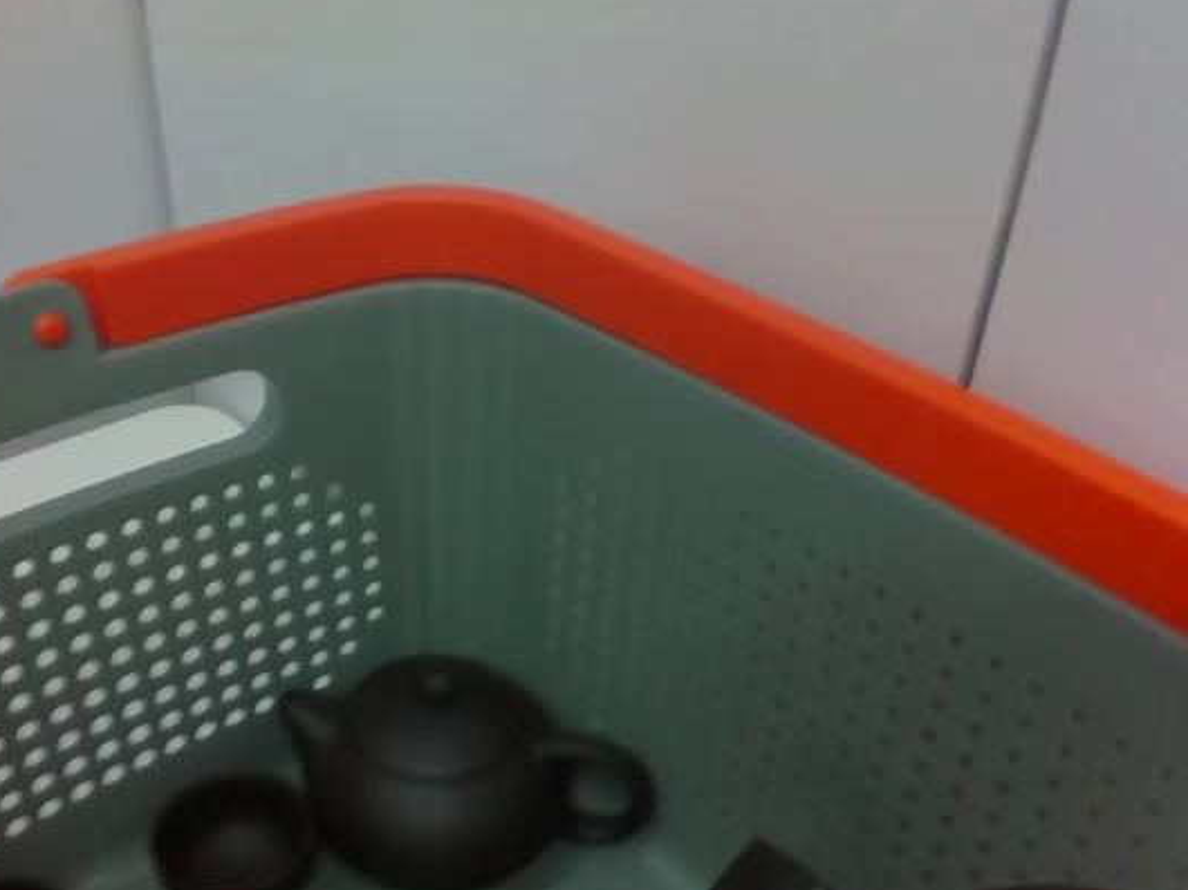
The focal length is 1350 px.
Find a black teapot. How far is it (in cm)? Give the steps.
Location: (438, 796)
Opposite edges: (312, 814), (568, 731)
Apparent size = sqrt((568 - 312)**2 + (814 - 731)**2) = 269 px
Physical size ~ 8.3 cm
Distance from the camera = focal length * physical size / apparent size = 1350 * 8.3 / 269 = 41.7 cm
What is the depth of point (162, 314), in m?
0.349
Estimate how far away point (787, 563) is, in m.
0.337
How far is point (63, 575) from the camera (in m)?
0.364
